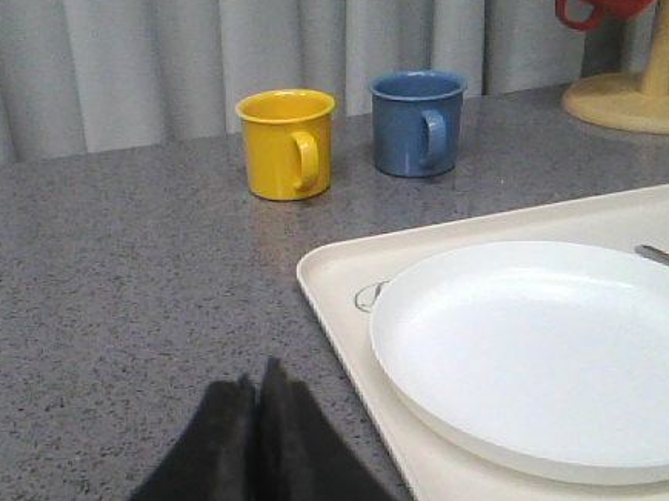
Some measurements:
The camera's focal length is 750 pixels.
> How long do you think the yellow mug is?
94 millimeters
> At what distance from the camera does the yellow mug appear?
560 millimeters
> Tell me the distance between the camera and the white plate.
388 millimeters
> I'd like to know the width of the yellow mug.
67 millimeters
